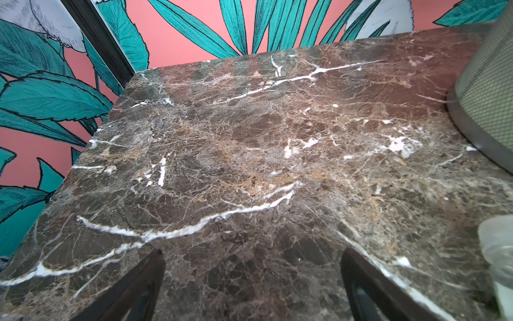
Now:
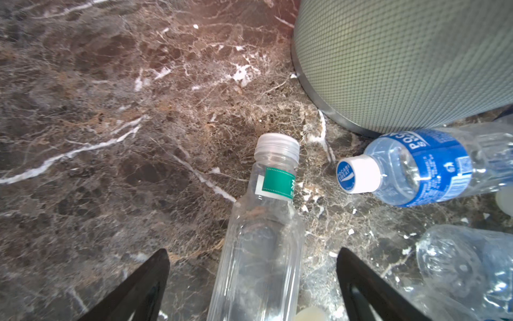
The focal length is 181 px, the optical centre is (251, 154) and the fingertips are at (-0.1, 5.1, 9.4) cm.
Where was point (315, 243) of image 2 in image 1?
out of view
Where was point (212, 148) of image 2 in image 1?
[387, 227]
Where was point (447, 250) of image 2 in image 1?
out of view
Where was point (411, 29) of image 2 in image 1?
out of view
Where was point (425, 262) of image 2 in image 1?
out of view
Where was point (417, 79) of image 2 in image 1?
out of view
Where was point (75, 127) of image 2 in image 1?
[230, 187]
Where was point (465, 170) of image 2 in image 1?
out of view
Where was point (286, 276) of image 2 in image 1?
out of view
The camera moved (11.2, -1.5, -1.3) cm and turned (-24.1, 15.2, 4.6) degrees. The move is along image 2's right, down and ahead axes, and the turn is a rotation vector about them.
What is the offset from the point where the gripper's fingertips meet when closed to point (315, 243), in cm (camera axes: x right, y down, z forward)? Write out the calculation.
Match in image 1: out of view, so can't triangulate
Depth by eye ≈ 18.1 cm
Right of the camera ≈ 6.4 cm
Down from the camera ≈ 8.4 cm
Offset = (right, down, depth) - fingertips = (6.4, 8.4, 18.1) - (-0.1, 5.1, 9.4) = (6.5, 3.3, 8.7) cm
If I closed now, would that point be between the fingertips? no
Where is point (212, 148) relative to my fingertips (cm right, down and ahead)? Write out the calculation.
Match in image 1: (387, 227)
Lens distortion: small
With the camera's turn undone = (387, 227) rotated by (24.1, -15.2, -4.6) degrees = (319, 136)
Disparity in x = 319 - 212 = 107 px
Pixels from centre = 319 - 251 = 68 px
Depth = (focal length · move right - pixels from centre · move ahead) / disparity = (181 · 11.2 - 68 · (-1.3)) / 107 = (2027.2 - (-88.4)) / 107 = 2115.6 / 107 = 19.8 cm
Right of the camera = (x - centre x) · depth / focal length = (212 - 251) · 19.8 / 181 = -4.3 cm
Down from the camera = (y - centre y) · depth / focal length = (148 - 154) · 19.8 / 181 = -0.7 cm
Offset = (right, down, depth) - fingertips = (-4.3, -0.7, 19.8) - (-0.1, 5.1, 9.4) = (-4.2, -5.8, 10.4) cm
If I closed now, would that point be between the fingertips? no
